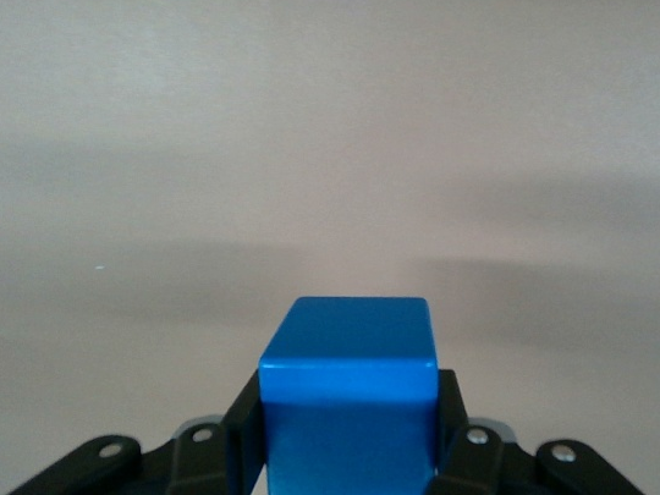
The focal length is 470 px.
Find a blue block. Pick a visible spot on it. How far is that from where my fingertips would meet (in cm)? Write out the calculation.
Where the fingertips would meet: pixel (358, 395), depth: about 16.4 cm
Blue block: pixel (350, 364), depth: about 12.8 cm
Forward = object depth - fingertip depth = 12.8 - 16.4 = -3.6 cm
Right of the fingertips: about 0.0 cm
Down from the fingertips: about -2.1 cm
Straight-line distance = sqrt(forward^2 + right^2 + down^2) = sqrt((-3.6)^2 + 0.0^2 + (-2.1)^2) = 4.2 cm
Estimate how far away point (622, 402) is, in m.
0.331
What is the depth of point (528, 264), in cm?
31.3
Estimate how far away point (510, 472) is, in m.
0.108
